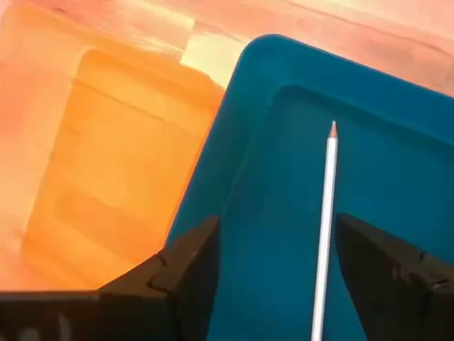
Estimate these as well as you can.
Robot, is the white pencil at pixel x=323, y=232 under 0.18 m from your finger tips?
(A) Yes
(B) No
(A) Yes
